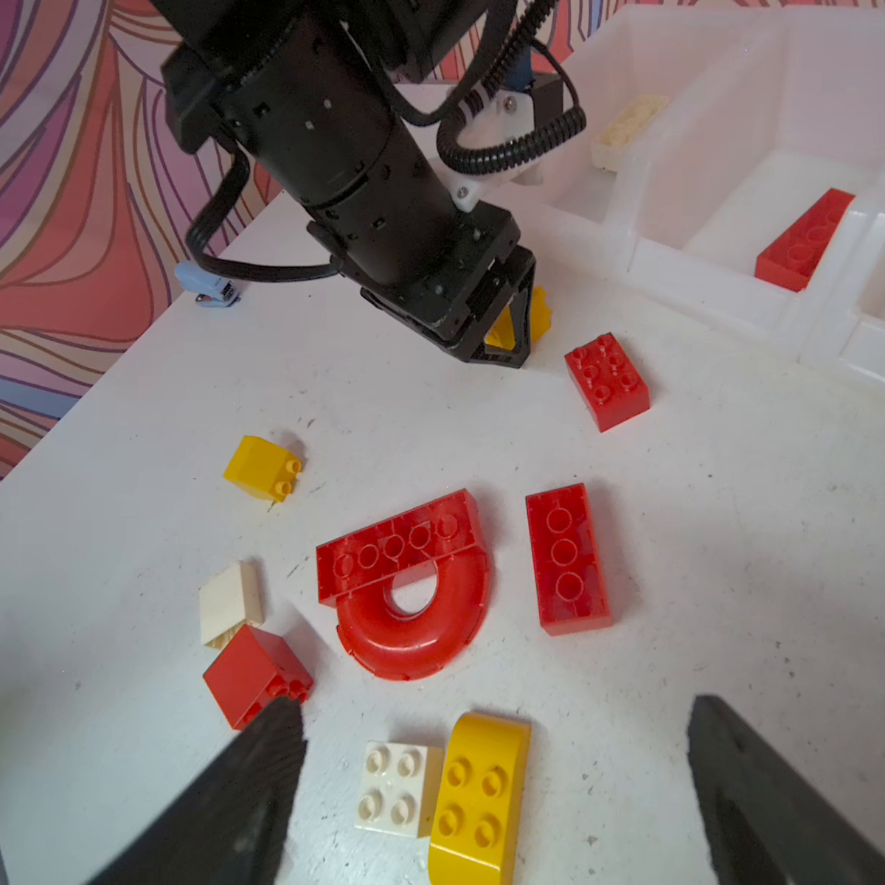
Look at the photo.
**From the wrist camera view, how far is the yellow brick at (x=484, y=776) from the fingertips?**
5.6in.

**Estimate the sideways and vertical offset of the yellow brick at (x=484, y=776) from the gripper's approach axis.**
0.2in left, then 4.9in down.

